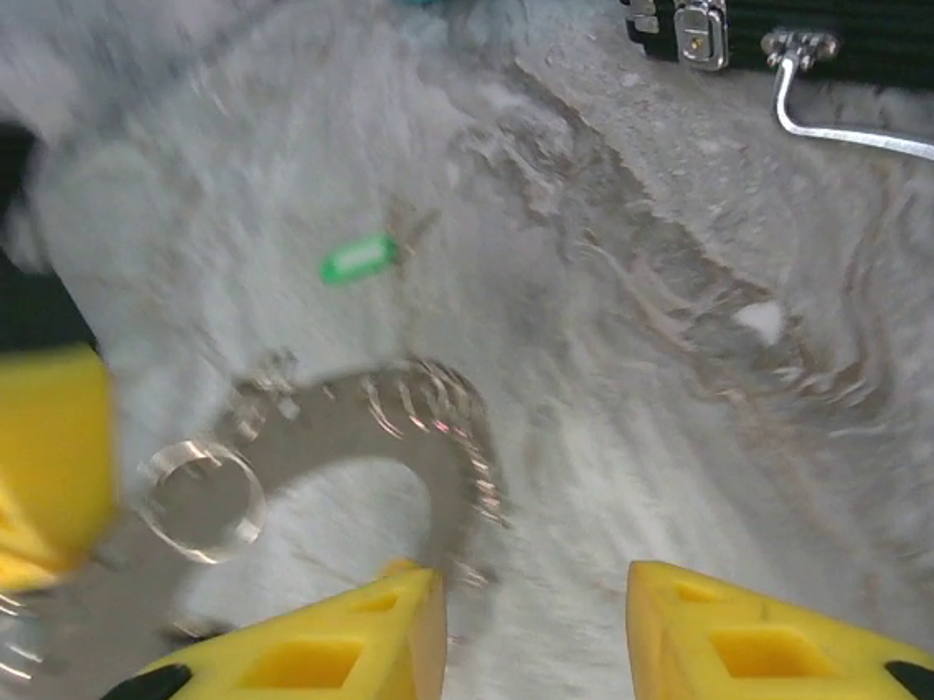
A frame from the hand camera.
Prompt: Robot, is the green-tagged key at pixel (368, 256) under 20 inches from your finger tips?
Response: Yes

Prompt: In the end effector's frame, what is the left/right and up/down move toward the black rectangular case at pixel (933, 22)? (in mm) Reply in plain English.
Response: To line the gripper up with the black rectangular case at pixel (933, 22) in its own frame, it should move 166 millimeters to the right and 83 millimeters up.

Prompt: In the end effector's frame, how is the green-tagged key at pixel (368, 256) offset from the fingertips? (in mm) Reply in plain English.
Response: The TCP reaches the green-tagged key at pixel (368, 256) after a tool-frame translation of 91 millimeters to the left, 34 millimeters down and 282 millimeters forward.

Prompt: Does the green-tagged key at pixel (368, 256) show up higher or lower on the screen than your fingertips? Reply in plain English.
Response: The green-tagged key at pixel (368, 256) is higher in the camera image.

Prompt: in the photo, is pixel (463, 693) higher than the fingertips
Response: No.

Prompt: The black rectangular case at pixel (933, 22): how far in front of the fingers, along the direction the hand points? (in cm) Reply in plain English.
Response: The black rectangular case at pixel (933, 22) lies ahead of the gripper tips, along the gripper axis, by 22.5 centimeters.

